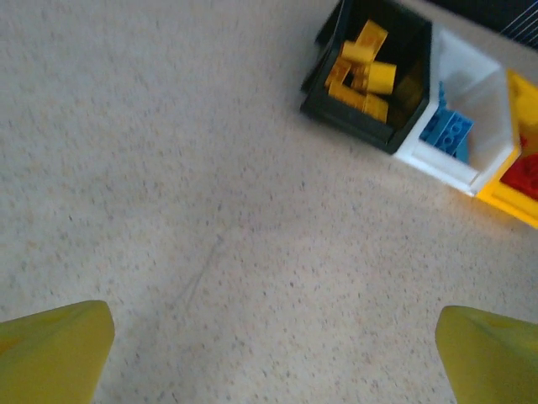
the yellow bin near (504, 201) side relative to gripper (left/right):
Right
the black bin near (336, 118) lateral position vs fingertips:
Right 66 millimetres
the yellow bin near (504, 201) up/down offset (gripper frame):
Down 110 millimetres
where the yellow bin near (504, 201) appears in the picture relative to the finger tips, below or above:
Above
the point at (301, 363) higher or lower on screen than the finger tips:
Lower
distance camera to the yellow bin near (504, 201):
403 millimetres
